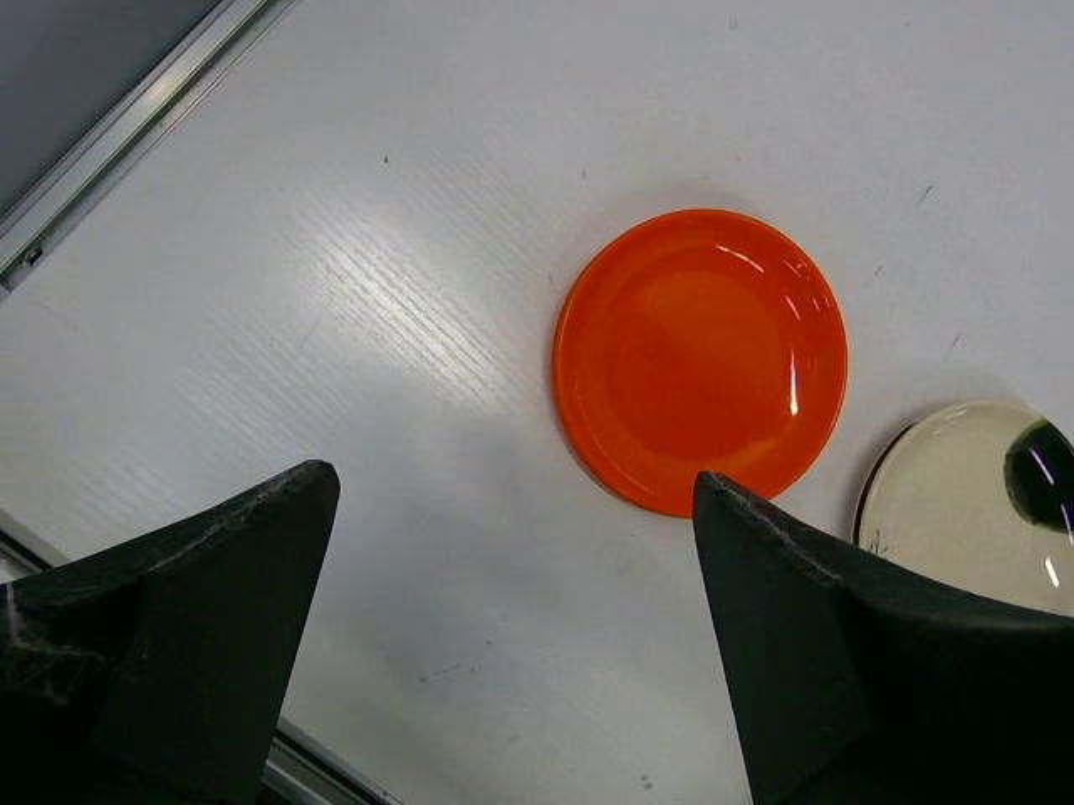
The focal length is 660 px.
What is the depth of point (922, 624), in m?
0.06
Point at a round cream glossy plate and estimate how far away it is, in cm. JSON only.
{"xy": [967, 502], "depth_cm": 36.9}
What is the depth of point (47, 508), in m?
0.29
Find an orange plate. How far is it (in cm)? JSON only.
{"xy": [698, 353], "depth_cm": 33.6}
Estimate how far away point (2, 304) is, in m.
0.28
